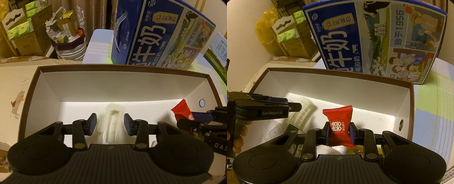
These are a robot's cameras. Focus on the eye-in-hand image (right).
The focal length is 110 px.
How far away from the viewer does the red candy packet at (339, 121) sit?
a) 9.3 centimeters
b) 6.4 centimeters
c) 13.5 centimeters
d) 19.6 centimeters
c
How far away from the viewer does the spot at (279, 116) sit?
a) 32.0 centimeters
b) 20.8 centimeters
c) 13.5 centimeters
c
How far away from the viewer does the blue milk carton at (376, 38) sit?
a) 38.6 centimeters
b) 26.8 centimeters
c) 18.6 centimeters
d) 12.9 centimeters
c
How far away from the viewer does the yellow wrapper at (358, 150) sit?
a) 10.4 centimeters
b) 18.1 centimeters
b
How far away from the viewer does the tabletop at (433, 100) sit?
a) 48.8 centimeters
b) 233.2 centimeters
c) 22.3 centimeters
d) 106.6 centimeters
c
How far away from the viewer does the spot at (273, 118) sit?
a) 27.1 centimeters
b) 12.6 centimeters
b
